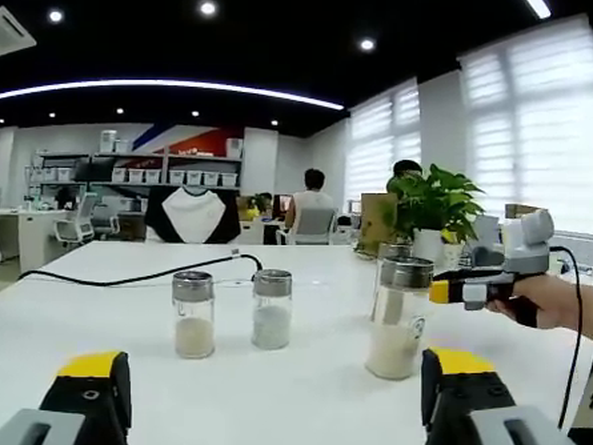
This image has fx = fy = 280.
Query: Depth to the spot at pixel x=207, y=23, please.
Result: 2.36 metres.
Query: I'm trying to figure out if the spot at pixel x=240, y=161 or the spot at pixel x=397, y=388 is closer to the camera. Which?
Result: The spot at pixel x=397, y=388.
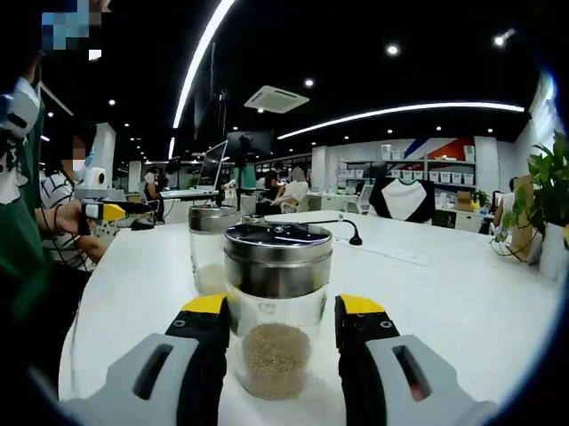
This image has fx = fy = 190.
Query: Depth to the spot at pixel x=380, y=233, please.
Result: 0.60 metres.
Query: I'm trying to figure out if the spot at pixel x=320, y=145 or the spot at pixel x=308, y=343 is closer to the camera. Which?
Result: The spot at pixel x=308, y=343.
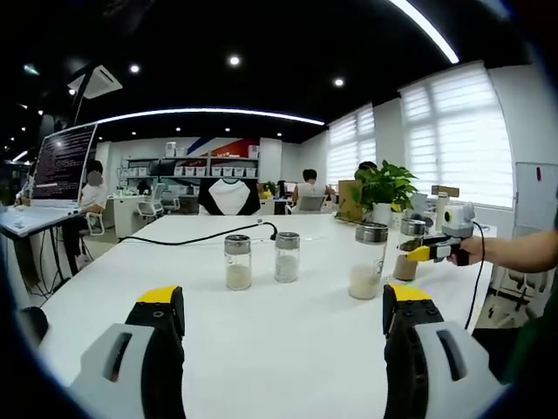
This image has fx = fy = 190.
Query: Depth to the spot at pixel x=229, y=186, please.
Result: 1.35 metres.
Query: I'm trying to figure out if the spot at pixel x=423, y=161 or the spot at pixel x=302, y=153 is closer to the camera. Which?
Result: The spot at pixel x=423, y=161.
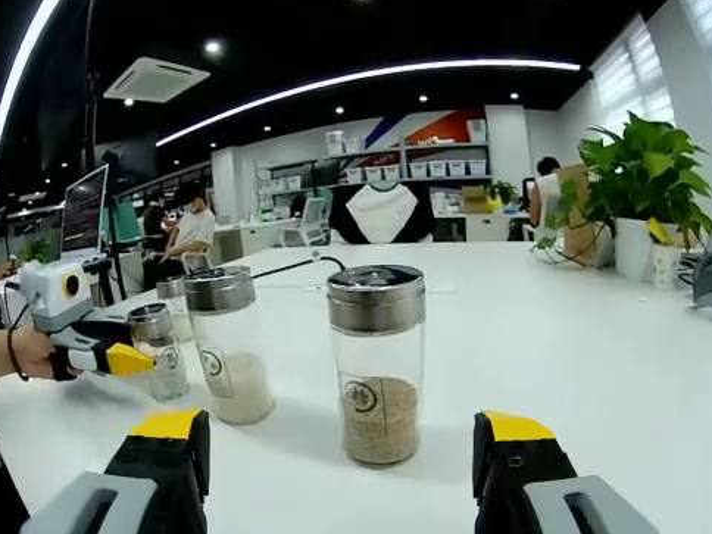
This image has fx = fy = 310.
Query: Depth to the spot at pixel x=527, y=255, please.
Result: 0.79 metres.
Query: I'm trying to figure out if the spot at pixel x=281, y=334 or the spot at pixel x=393, y=66 is closer to the camera. Which?
Result: The spot at pixel x=281, y=334.
